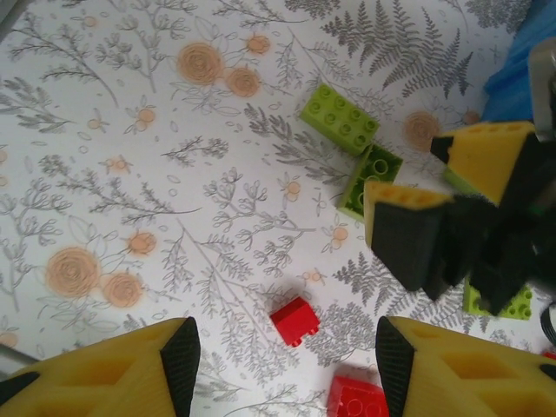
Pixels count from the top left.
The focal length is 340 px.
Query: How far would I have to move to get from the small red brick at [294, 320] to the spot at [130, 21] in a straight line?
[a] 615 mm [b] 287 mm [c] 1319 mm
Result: [b] 287 mm
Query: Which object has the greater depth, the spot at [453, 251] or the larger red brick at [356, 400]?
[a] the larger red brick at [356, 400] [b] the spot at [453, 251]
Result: [a] the larger red brick at [356, 400]
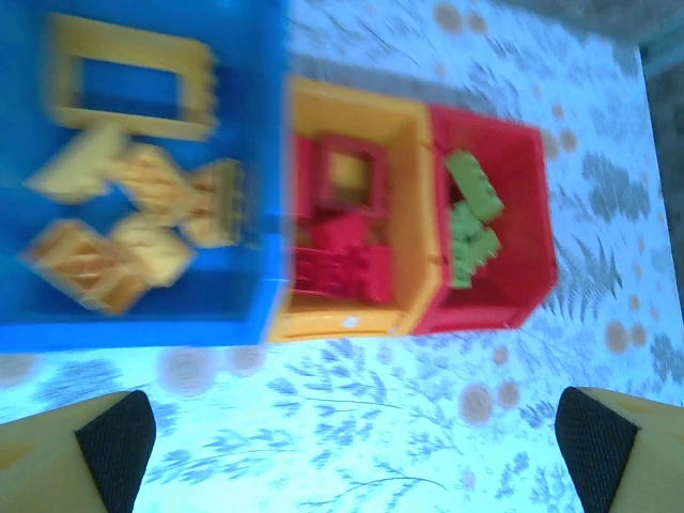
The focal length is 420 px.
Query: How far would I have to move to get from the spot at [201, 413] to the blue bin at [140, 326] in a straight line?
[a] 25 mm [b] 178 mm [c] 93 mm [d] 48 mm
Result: [c] 93 mm
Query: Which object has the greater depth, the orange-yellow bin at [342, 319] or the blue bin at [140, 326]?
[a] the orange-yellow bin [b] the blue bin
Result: [a] the orange-yellow bin
